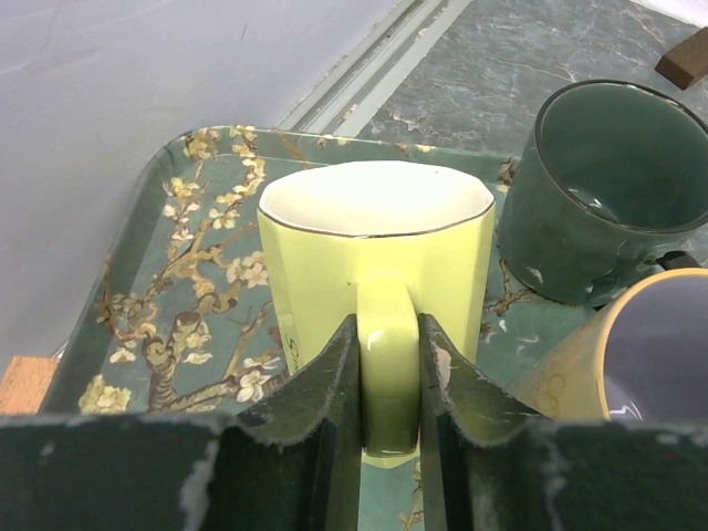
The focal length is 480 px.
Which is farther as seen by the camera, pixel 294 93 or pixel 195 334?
pixel 294 93

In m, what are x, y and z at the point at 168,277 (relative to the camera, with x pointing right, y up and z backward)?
(-0.104, -0.007, -0.281)

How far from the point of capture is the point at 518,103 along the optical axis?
342mm

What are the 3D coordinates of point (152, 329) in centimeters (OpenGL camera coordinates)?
(-10.7, -3.4, -26.6)

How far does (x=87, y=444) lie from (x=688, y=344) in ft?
0.648

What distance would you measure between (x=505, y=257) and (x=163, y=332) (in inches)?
7.58

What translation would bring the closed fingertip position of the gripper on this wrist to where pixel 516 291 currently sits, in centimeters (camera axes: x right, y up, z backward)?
(8.2, 0.4, -11.9)

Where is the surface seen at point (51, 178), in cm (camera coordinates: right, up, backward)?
(-15.0, 4.3, -25.1)

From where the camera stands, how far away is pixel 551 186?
7.77 inches

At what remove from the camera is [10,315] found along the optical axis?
0.894ft

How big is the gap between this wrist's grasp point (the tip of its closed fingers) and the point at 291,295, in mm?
37

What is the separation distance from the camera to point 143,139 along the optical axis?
289mm

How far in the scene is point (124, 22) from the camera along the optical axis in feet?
0.793

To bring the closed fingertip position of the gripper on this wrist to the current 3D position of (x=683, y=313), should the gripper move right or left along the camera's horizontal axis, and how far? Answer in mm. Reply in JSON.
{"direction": "right", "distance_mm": 104}

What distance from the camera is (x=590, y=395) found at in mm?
133

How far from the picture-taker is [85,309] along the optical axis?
0.846 ft

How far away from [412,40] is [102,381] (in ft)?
1.104

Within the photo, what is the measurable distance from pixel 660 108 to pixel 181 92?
265mm

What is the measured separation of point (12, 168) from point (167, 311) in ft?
0.316

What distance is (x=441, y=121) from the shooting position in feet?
1.101

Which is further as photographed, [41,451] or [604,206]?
[604,206]

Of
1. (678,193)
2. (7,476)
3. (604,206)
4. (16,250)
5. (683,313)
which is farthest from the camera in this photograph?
(604,206)

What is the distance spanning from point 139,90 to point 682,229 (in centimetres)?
27.7

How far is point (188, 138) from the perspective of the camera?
310mm

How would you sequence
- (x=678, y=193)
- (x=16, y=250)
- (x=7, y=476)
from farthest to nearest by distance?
(x=16, y=250), (x=678, y=193), (x=7, y=476)

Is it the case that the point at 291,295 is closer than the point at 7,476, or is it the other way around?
the point at 7,476

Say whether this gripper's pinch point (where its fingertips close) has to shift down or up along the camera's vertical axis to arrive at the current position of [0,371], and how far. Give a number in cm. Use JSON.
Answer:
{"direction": "down", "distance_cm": 4.1}
